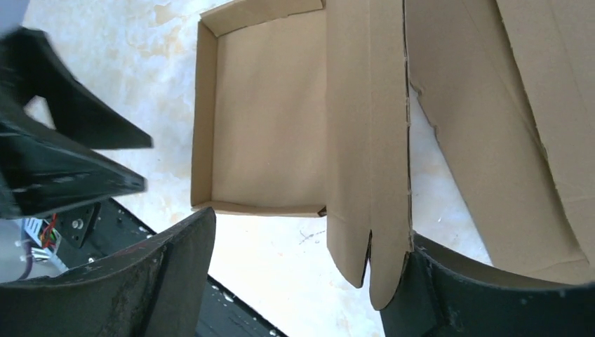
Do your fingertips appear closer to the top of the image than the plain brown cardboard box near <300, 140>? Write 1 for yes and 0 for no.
0
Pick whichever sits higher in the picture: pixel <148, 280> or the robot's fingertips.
the robot's fingertips
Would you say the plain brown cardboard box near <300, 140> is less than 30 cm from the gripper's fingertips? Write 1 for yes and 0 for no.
1
